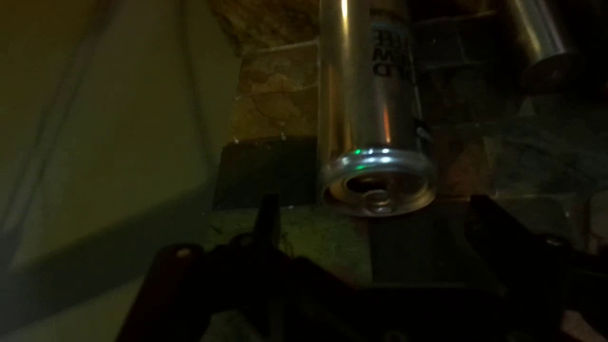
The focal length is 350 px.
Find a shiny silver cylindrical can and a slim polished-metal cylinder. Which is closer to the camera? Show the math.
Shiny silver cylindrical can: pixel (376, 165), depth ~ 14.8 cm
Slim polished-metal cylinder: pixel (537, 29), depth ~ 19.9 cm
Compare the depths: 14.8 < 19.9
Answer: shiny silver cylindrical can
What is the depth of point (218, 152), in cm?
26.0
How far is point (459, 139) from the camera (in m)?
0.210
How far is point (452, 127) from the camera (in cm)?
21.5
